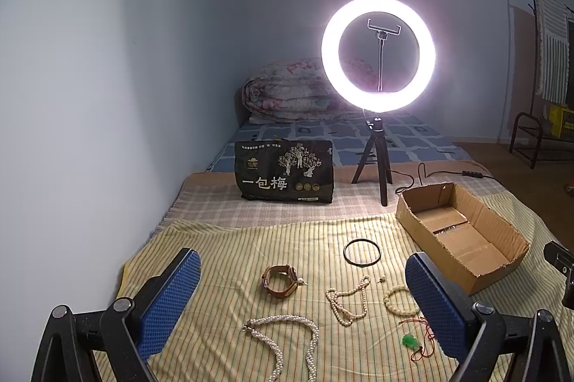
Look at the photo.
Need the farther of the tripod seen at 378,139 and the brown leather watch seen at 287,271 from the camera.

the tripod

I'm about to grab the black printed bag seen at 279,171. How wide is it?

143 millimetres

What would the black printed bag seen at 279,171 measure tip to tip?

237 millimetres

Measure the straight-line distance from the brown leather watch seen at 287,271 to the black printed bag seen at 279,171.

257 millimetres

